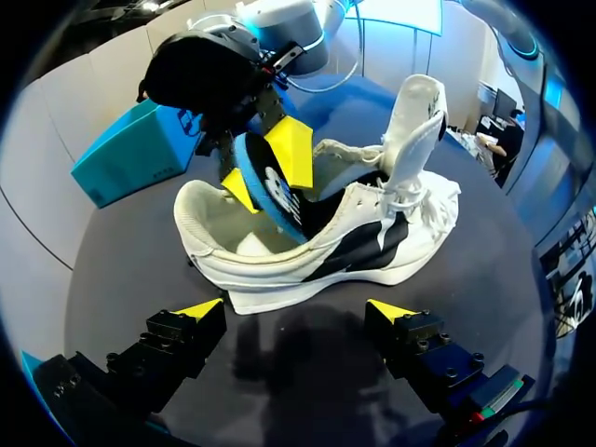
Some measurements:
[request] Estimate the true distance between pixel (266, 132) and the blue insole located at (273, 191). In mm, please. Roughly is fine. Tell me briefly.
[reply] ~39 mm
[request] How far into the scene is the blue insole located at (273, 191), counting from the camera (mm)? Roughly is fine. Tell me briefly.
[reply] I'd estimate 116 mm.
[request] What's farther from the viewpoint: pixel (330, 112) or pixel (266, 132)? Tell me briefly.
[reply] Probably pixel (330, 112).
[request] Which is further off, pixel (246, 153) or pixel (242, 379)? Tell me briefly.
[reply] That would be pixel (242, 379).
